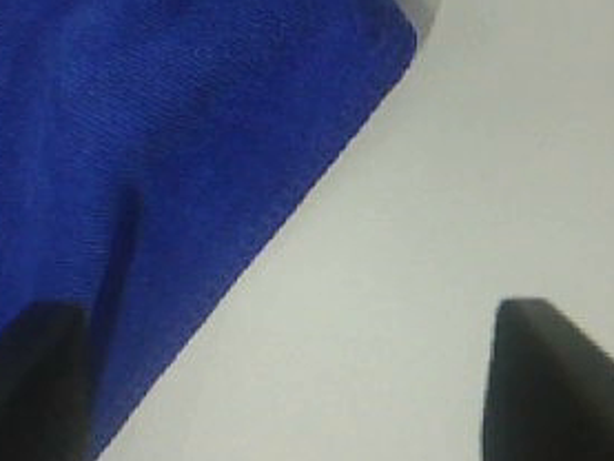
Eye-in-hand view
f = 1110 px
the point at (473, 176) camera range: 27 cm
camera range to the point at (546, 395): 10 cm
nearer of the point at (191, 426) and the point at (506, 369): the point at (506, 369)
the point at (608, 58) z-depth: 26 cm
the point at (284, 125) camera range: 26 cm
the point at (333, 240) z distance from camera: 27 cm
